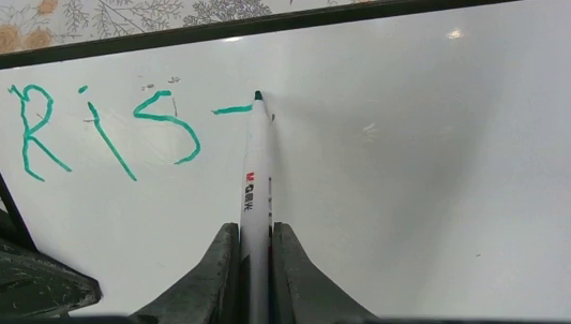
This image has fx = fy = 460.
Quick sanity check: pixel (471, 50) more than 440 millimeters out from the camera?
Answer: No
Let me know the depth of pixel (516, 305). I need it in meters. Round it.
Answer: 0.22 meters
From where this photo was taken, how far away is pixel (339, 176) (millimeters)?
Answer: 203 millimeters
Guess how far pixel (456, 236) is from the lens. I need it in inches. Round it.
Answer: 8 inches
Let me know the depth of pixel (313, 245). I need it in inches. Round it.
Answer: 9 inches
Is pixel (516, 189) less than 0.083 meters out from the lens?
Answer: No
